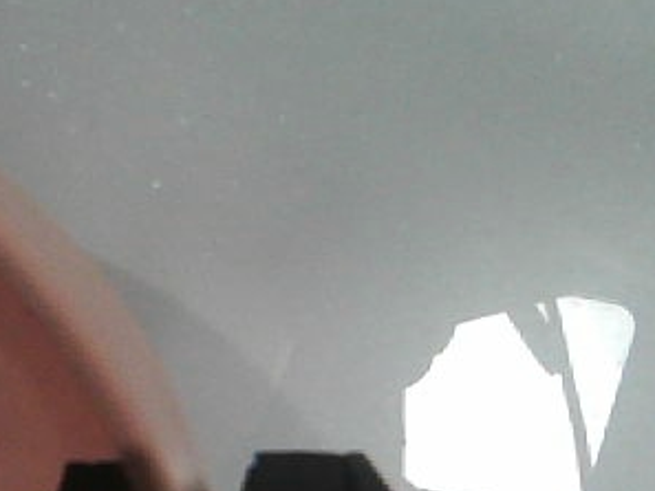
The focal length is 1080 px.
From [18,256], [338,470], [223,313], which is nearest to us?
[338,470]

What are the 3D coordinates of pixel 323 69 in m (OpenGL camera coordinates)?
(-0.001, 0.026, -0.161)

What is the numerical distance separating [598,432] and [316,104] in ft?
0.221

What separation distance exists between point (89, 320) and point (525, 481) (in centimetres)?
7.5

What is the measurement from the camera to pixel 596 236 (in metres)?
0.168

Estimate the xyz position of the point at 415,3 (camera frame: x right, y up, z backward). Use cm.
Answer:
(1.2, 3.5, -15.9)

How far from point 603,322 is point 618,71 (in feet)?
0.123

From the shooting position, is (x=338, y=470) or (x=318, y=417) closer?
(x=338, y=470)

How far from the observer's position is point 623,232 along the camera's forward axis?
168mm

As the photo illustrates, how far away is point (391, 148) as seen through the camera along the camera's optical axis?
6.46 inches

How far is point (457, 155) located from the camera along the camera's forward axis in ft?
0.540

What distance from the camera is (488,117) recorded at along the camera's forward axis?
16.3cm

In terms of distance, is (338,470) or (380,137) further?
(380,137)

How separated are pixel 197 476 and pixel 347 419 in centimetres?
2.6

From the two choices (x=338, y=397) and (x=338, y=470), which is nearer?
(x=338, y=470)

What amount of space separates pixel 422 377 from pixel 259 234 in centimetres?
3.4

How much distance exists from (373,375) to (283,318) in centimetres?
1.7

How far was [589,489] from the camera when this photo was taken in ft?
0.583

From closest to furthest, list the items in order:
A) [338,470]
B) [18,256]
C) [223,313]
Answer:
1. [338,470]
2. [18,256]
3. [223,313]

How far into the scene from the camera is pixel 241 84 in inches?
6.35

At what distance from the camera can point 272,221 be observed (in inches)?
6.55

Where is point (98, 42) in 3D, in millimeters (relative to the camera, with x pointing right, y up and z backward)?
(-34, 30, -160)

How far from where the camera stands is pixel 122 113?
162 mm
